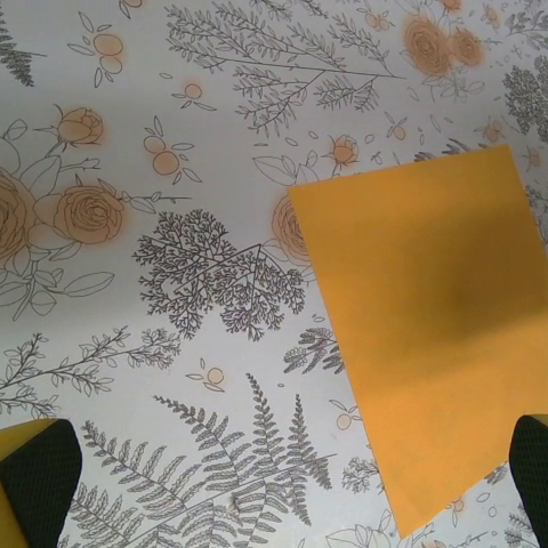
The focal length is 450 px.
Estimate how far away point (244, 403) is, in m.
0.208
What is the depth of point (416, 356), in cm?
25.8
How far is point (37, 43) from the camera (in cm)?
19.4
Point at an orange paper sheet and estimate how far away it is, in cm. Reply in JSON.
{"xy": [446, 314], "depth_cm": 27.4}
